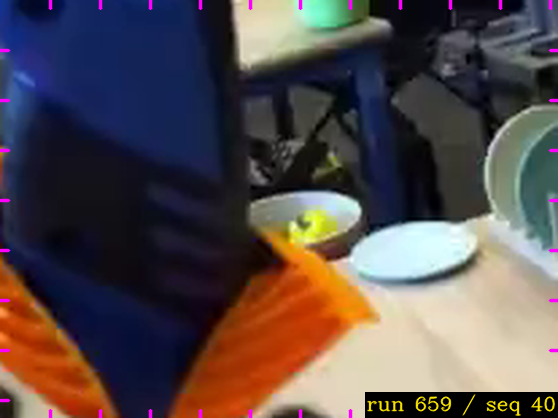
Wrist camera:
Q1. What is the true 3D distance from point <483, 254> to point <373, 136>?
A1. 1.32 meters

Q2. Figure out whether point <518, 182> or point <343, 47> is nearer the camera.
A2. point <518, 182>

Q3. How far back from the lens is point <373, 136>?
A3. 2.24 meters

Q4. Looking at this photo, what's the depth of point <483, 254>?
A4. 0.94 meters

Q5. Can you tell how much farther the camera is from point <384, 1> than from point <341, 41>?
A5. 1.81 meters

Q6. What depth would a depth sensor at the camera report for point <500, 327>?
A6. 0.82 meters

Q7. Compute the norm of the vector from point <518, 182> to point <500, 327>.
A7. 0.13 meters

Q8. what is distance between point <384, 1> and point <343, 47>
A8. 1.89 meters

